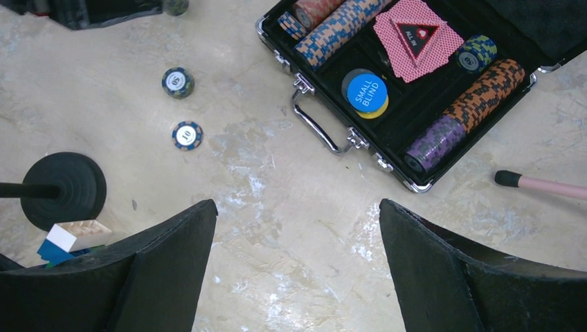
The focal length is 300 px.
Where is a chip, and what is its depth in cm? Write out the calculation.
Position in the image: (188, 133)
Edge pixels: (172, 135), (202, 135)
Size in pixels = 202 - 172 = 30 px
Actual size ~ 4.1 cm
Depth = focal length * actual size / size in pixels = 300 * 4.1 / 30 = 41.0 cm
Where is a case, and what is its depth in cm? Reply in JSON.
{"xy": [534, 28], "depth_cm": 35.1}
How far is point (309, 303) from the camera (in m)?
0.379
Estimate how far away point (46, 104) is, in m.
0.422
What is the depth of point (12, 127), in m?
0.420
